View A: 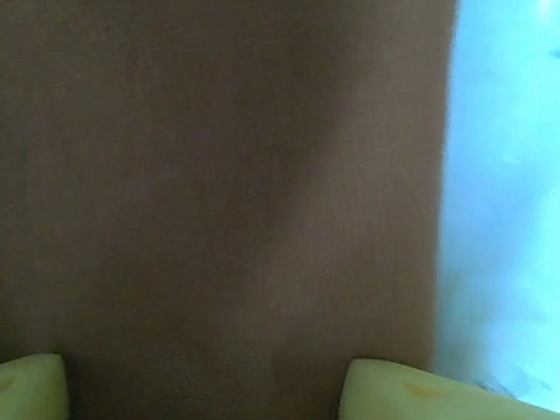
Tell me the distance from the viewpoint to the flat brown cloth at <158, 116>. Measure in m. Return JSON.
{"result_m": 0.084}
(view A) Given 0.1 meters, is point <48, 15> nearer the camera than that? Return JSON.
{"result": true}
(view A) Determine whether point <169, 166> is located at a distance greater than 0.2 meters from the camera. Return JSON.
{"result": false}
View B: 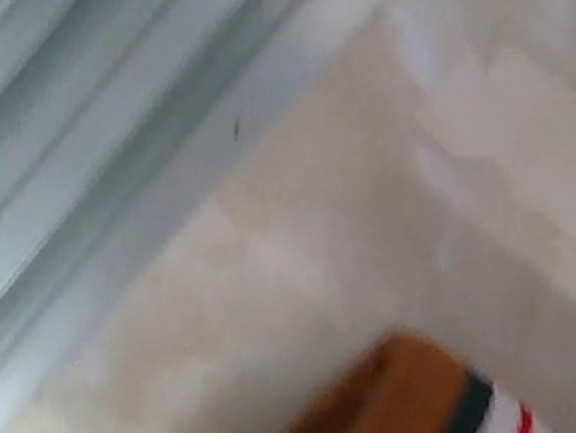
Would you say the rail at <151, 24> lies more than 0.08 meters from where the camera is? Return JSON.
{"result": true}
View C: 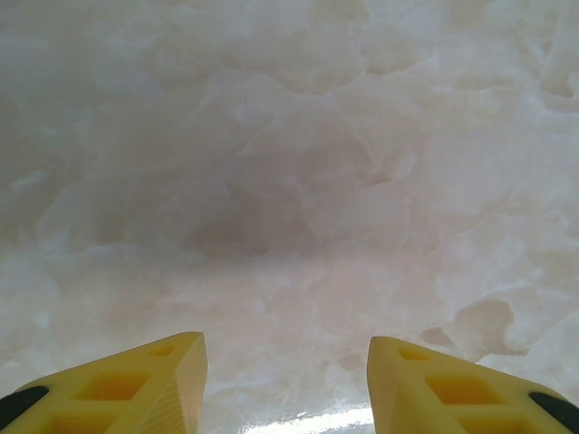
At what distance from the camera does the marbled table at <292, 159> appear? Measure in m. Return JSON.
{"result_m": 0.148}
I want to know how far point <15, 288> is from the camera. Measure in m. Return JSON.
{"result_m": 0.143}
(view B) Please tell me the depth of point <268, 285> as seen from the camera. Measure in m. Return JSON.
{"result_m": 0.122}
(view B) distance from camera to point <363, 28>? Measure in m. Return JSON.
{"result_m": 0.120}
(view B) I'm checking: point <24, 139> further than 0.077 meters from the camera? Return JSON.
{"result": true}
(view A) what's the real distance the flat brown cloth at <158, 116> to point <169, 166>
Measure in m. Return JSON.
{"result_m": 0.008}
